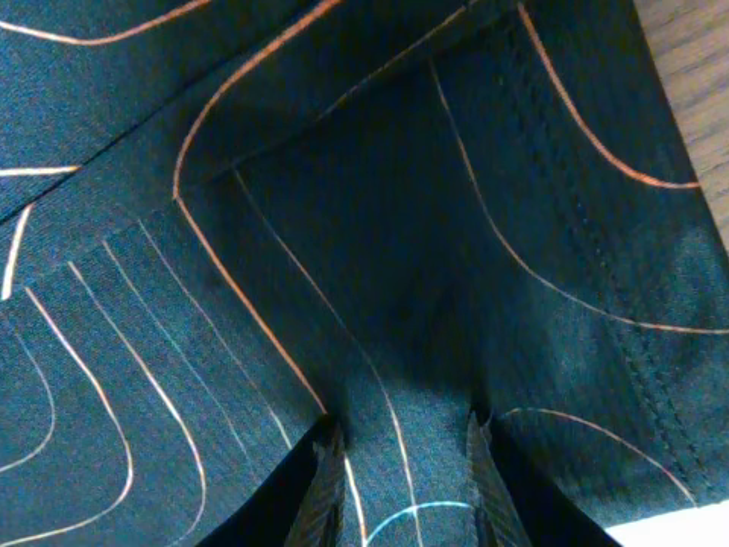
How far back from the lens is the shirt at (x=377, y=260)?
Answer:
It's roughly 8 cm from the lens.
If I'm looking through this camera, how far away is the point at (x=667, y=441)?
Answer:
About 9 cm.
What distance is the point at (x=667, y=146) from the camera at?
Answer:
Its depth is about 7 cm.
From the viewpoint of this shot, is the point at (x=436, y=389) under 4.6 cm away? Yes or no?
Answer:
no
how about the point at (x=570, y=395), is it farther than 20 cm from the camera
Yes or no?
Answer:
no
